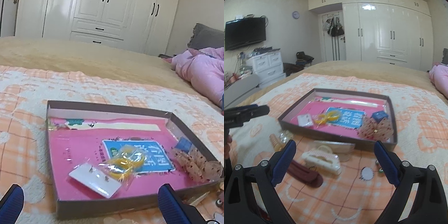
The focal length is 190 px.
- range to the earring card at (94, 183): 22.5 cm
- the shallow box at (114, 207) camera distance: 19.1 cm
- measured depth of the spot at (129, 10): 254.4 cm
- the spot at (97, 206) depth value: 18.0 cm
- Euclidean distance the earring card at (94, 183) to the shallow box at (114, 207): 4.6 cm
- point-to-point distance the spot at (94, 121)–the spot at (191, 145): 21.2 cm
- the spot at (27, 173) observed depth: 22.4 cm
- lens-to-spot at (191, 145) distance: 36.8 cm
